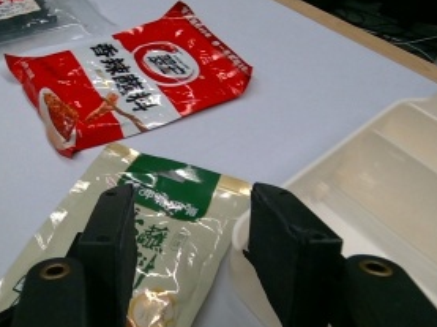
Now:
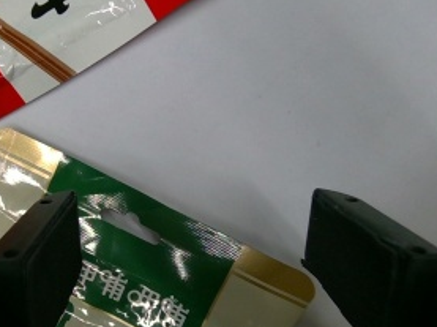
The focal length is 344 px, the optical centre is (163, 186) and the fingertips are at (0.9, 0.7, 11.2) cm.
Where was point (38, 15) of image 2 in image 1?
[135, 110]
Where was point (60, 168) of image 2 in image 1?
[138, 157]
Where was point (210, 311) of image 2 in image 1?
[208, 206]
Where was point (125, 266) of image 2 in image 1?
[167, 191]
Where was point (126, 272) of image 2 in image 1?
[168, 194]
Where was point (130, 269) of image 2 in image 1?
[170, 192]
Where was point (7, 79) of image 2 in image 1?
[120, 125]
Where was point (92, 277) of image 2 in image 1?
[151, 195]
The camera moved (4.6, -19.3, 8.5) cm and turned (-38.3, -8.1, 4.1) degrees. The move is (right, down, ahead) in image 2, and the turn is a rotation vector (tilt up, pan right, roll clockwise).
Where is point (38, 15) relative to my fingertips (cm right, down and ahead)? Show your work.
In image 1: (135, 110)
Lens distortion: small
Corrected for the turn = (135, 110) rotated by (38.3, 8.1, -4.1) degrees = (164, -232)
Parallax in y = -232 − 15 = -247 px
Pixels from centre = -232 − 186 = -418 px
Depth = (focal length × move down − pixels from centre × move ahead) ÷ parallax = (344 × (-19.3) − (-418) × 8.5) ÷ (-247) = (-6639.2 − (-3553)) ÷ (-247) = -3086.2 ÷ (-247) = 12.5 cm
Right of the camera = (x − centre x) × depth ÷ focal length = (38 − 163) × 12.5 ÷ 344 = -4.5 cm
Down from the camera = (y − centre y) × depth ÷ focal length = (15 − 186) × 12.5 ÷ 344 = -6.2 cm
Offset = (right, down, depth) − fingertips = (-4.5, -6.2, 12.5) − (0.9, 0.7, 11.2) = (-5.4, -6.9, 1.3) cm
Between the fingers? no
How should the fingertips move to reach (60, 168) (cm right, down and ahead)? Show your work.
In image 1: (138, 157)
Lens distortion: small
Corrected for the turn = (138, 157) rotated by (38.3, 8.1, -4.1) degrees = (175, -135)
Parallax in y = -135 − 168 = -303 px
Pixels from centre = -135 − 186 = -321 px
Depth = (focal length × move down − pixels from centre × move ahead) ÷ parallax = (344 × (-19.3) − (-321) × 8.5) ÷ (-303) = (-6639.2 − (-2728.5)) ÷ (-303) = -3910.7 ÷ (-303) = 12.9 cm
Right of the camera = (x − centre x) × depth ÷ focal length = (60 − 163) × 12.9 ÷ 344 = -3.9 cm
Down from the camera = (y − centre y) × depth ÷ focal length = (168 − 186) × 12.9 ÷ 344 = -0.7 cm
Offset = (right, down, depth) − fingertips = (-3.9, -0.7, 12.9) − (0.9, 0.7, 11.2) = (-4.8, -1.4, 1.7) cm
Between the fingers? no
